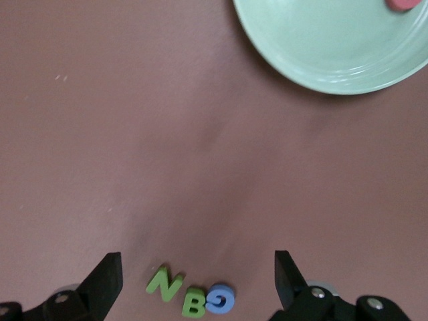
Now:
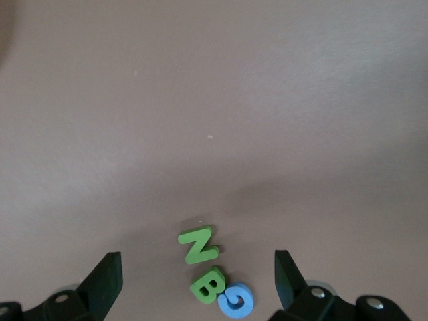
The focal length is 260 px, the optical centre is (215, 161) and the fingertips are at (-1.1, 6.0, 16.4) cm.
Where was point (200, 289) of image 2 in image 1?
[189, 311]
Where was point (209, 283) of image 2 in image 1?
[192, 302]
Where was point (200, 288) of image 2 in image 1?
[189, 310]
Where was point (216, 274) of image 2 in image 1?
[192, 294]
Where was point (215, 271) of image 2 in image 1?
[190, 291]
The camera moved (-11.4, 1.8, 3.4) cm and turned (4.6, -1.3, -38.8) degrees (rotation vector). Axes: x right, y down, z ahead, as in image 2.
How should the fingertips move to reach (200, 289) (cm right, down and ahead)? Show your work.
Same point in image 1: (189, 311)
Lens distortion: small
With the camera's turn undone = (189, 311) rotated by (-4.6, 1.3, 38.8) degrees = (95, 287)
Disparity in x = 95 - 200 = -105 px
Pixels from centre = 95 - 215 = -120 px
Depth = (focal length * move right - pixels from centre * move ahead) / disparity = (260 * (-11.4) - (-120) * 3.4) / (-105) = (-2964 - (-408)) / (-105) = -2556 / (-105) = 24.3 cm
Right of the camera = (x - centre x) * depth / focal length = (200 - 215) * 24.3 / 260 = -1.4 cm
Down from the camera = (y - centre y) * depth / focal length = (289 - 161) * 24.3 / 260 = 12.0 cm
From the fingertips = (right, down, depth) - fingertips = (-1.4, 12.0, 24.3) - (-1.1, 6.0, 16.4) = (-0.3, 6.0, 7.9) cm
Is that point where the fingertips would close? no
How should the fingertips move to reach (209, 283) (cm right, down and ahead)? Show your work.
Same point in image 1: (192, 302)
Lens distortion: small
With the camera's turn undone = (192, 302) rotated by (-4.6, 1.3, 38.8) degrees = (103, 282)
Disparity in x = 103 - 209 = -106 px
Pixels from centre = 103 - 215 = -112 px
Depth = (focal length * move right - pixels from centre * move ahead) / disparity = (260 * (-11.4) - (-112) * 3.4) / (-106) = (-2964 - (-380.8)) / (-106) = -2583.2 / (-106) = 24.4 cm
Right of the camera = (x - centre x) * depth / focal length = (209 - 215) * 24.4 / 260 = -0.6 cm
Down from the camera = (y - centre y) * depth / focal length = (283 - 161) * 24.4 / 260 = 11.4 cm
From the fingertips = (right, down, depth) - fingertips = (-0.6, 11.4, 24.4) - (-1.1, 6.0, 16.4) = (0.5, 5.4, 8.0) cm
Is that point where the fingertips would close? no
